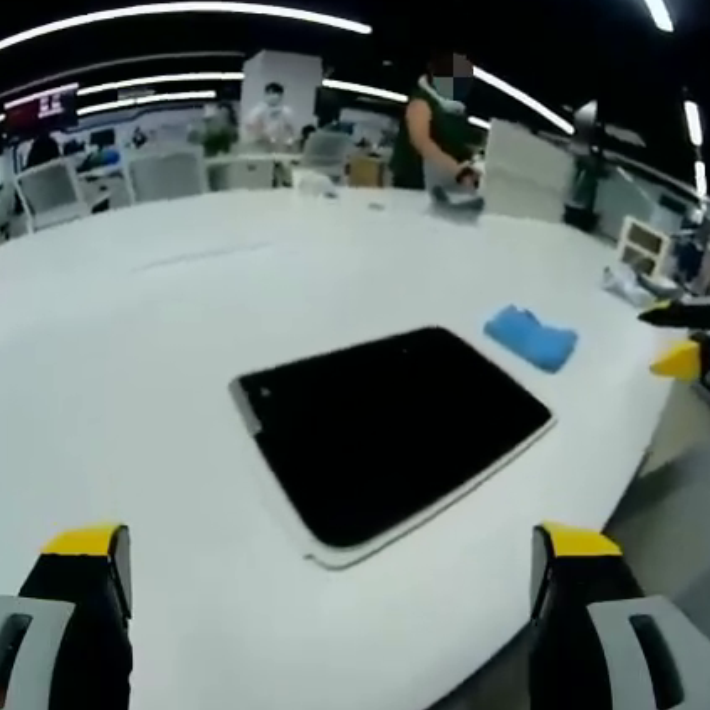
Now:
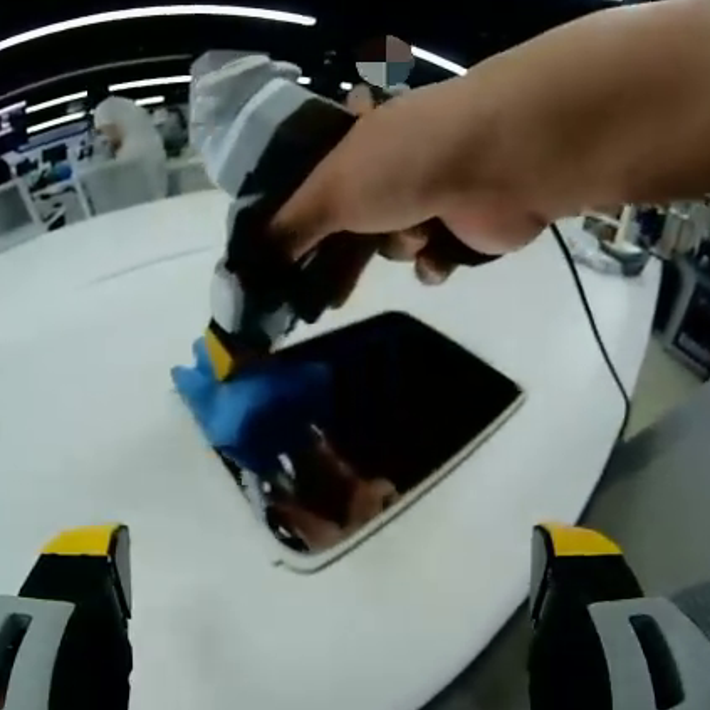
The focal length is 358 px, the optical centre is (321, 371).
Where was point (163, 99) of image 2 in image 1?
[214, 94]
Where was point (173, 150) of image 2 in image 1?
[223, 145]
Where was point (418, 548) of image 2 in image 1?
[442, 555]
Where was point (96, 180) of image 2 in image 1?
[142, 168]
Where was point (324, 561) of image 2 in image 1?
[352, 559]
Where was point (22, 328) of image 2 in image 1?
[63, 305]
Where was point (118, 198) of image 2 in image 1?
[164, 188]
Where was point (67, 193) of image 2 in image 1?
[114, 178]
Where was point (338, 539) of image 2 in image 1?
[367, 539]
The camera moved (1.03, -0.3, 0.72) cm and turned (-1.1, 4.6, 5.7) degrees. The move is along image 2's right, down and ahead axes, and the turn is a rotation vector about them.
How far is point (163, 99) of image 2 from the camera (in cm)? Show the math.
Same point in image 1: (214, 94)
Lens distortion: too large to triangulate
Depth by eye: about 411.8 cm
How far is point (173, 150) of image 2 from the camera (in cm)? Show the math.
Same point in image 1: (223, 145)
Lens distortion: too large to triangulate
Depth by eye: about 272.5 cm
